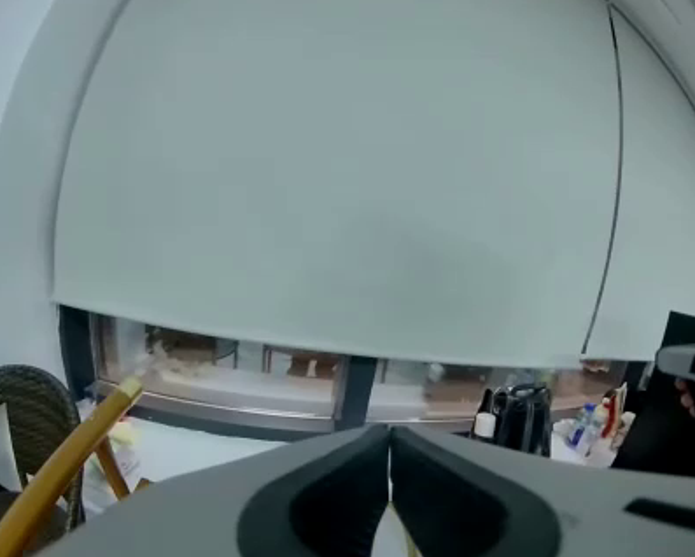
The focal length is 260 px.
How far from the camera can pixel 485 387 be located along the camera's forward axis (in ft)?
3.35

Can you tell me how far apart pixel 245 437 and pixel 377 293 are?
0.61 metres

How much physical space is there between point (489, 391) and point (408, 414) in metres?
0.33

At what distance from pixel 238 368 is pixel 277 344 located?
477 mm

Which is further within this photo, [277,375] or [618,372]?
[618,372]

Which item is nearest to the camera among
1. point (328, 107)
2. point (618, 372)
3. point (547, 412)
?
point (328, 107)

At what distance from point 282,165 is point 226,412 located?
2.474 ft

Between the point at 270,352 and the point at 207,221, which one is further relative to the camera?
the point at 270,352

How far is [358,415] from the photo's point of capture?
709mm

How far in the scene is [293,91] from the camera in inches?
21.78

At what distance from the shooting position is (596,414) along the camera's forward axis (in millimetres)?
720

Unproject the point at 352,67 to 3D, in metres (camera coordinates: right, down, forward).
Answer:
(-0.001, -0.512, 0.557)

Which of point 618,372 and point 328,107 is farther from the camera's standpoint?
point 618,372

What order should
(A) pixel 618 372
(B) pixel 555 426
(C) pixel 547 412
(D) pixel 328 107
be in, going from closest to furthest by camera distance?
(D) pixel 328 107 → (C) pixel 547 412 → (B) pixel 555 426 → (A) pixel 618 372

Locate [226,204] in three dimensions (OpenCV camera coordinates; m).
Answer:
(-0.270, -0.166, 0.570)

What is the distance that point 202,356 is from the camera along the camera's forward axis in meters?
1.00

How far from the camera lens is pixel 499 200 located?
2.072 ft

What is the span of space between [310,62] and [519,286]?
809 millimetres

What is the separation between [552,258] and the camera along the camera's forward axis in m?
0.67

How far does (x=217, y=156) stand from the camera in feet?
1.82

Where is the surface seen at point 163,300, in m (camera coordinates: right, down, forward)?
(-0.437, 0.046, 0.578)

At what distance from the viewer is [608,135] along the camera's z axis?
0.65m

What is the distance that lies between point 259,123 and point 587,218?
101.5cm
